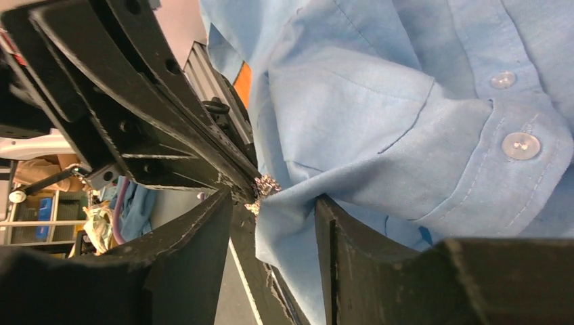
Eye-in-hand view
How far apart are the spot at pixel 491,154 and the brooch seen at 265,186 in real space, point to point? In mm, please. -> About 107 millimeters apart.
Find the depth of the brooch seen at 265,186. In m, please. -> That's 0.150 meters.
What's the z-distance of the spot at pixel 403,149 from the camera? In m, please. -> Roughly 0.132 meters from the viewpoint.
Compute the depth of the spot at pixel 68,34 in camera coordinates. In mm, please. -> About 122 millimeters.
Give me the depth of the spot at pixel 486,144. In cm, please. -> Estimated at 13.2 centimeters.
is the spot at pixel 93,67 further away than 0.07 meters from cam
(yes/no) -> Yes
